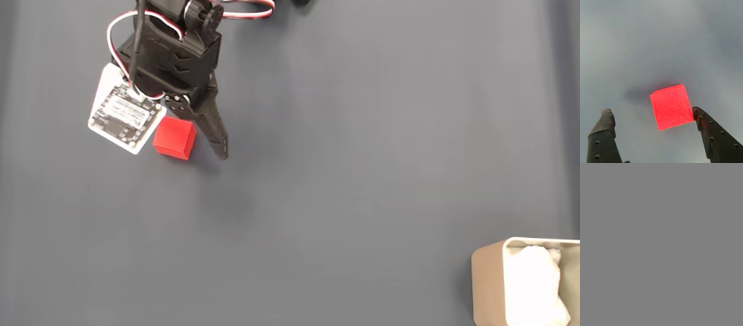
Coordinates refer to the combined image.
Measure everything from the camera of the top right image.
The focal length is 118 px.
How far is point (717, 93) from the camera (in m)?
0.164
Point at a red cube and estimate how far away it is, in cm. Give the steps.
Pixel: (671, 106)
Edge pixels: (654, 111), (689, 102)
Size in pixels = √((689 - 654)² + (111 - 102)²) = 36 px
Real size ≈ 3.8 cm
Distance = focal length × real size / size in pixels = 118 × 3.8 / 36 = 12.5 cm
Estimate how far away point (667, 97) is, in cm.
12.3
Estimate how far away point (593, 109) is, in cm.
15.3
